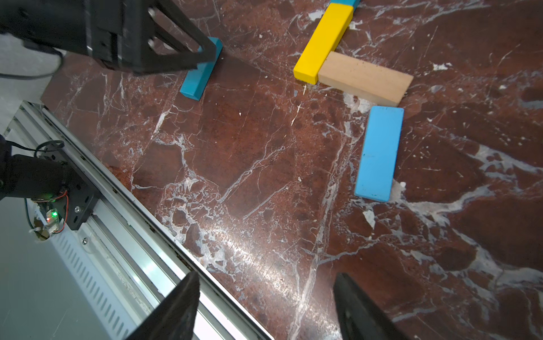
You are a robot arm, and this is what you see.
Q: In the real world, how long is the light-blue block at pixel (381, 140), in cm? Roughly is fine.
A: 9 cm
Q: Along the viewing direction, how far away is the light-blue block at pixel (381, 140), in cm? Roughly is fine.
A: 19 cm
